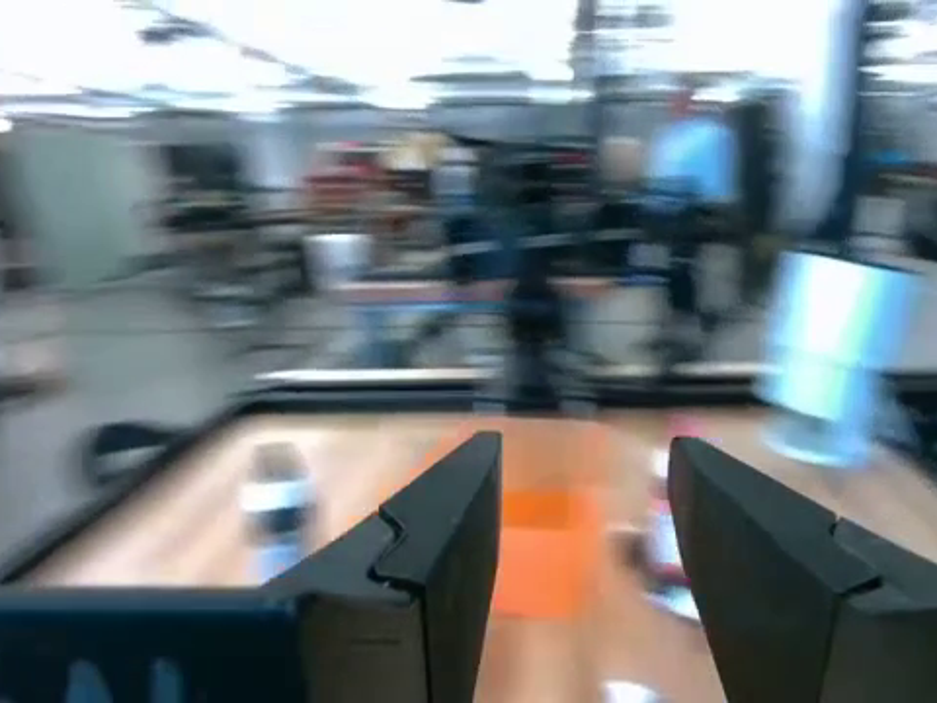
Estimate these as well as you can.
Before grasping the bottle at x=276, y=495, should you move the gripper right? nope
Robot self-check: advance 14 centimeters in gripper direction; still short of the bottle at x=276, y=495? yep
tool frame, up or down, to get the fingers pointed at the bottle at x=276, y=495 down
